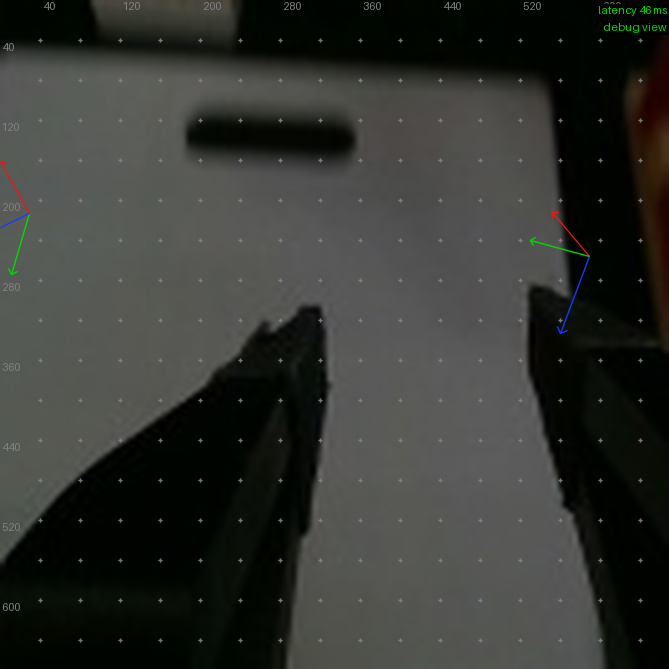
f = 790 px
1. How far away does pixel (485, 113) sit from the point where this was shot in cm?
38.5 centimetres
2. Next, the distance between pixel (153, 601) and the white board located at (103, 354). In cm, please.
27.4 centimetres
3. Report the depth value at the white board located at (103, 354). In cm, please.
33.6 centimetres
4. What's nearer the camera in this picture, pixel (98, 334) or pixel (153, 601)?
Pixel (153, 601)
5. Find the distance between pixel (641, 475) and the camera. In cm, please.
9.7 centimetres
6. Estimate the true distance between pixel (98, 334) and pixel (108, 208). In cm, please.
4.9 centimetres
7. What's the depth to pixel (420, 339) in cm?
34.0 centimetres
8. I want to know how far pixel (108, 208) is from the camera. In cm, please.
36.2 centimetres
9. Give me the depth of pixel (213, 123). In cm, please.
38.1 centimetres
